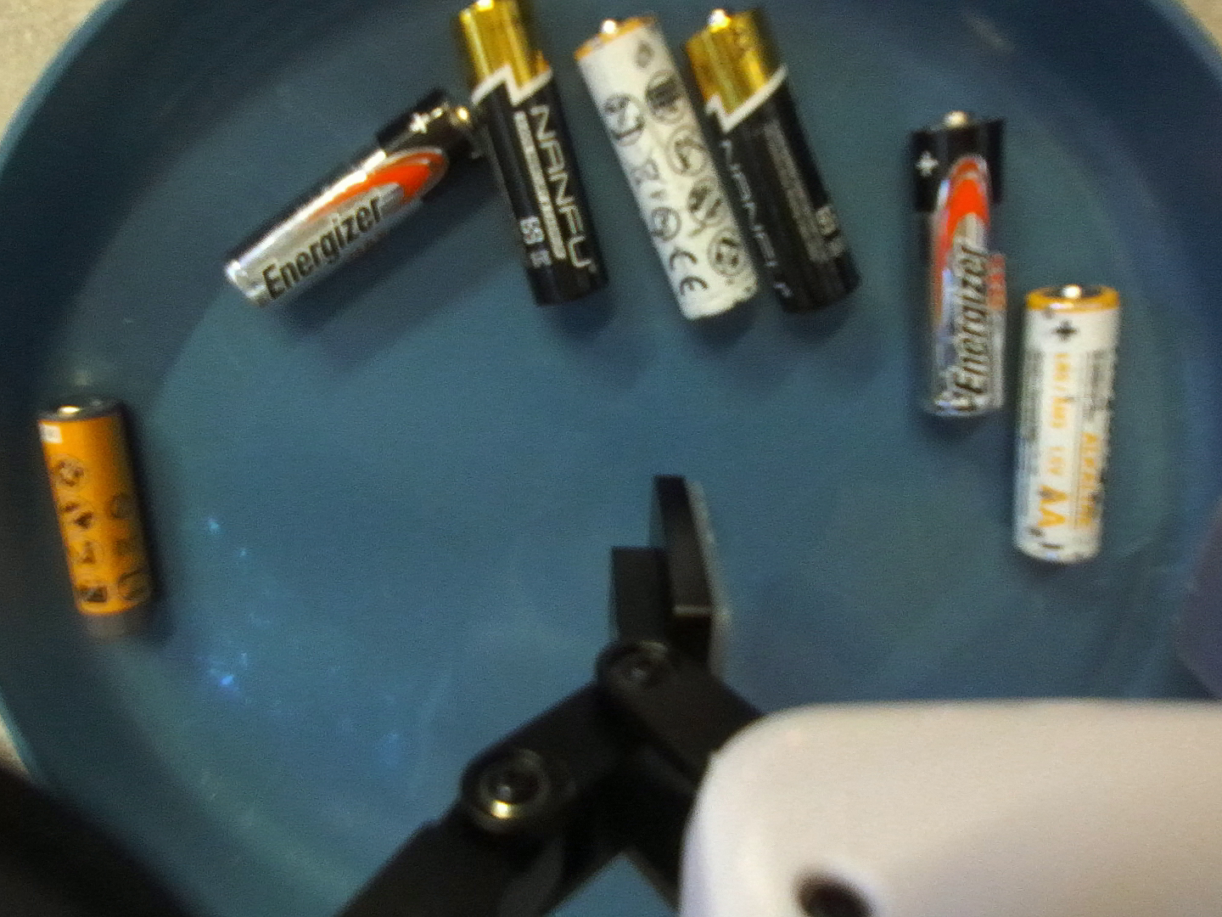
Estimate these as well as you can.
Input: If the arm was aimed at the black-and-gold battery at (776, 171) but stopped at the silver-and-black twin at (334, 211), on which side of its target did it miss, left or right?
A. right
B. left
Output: B
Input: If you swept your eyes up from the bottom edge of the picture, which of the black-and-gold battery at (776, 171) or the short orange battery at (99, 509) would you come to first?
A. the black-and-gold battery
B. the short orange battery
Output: B
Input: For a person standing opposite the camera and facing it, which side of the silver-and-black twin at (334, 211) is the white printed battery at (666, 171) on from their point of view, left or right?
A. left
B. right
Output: A
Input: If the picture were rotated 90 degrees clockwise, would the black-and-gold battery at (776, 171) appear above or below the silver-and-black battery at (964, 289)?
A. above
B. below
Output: A
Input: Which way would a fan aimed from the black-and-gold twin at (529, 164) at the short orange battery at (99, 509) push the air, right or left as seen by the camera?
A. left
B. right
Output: A
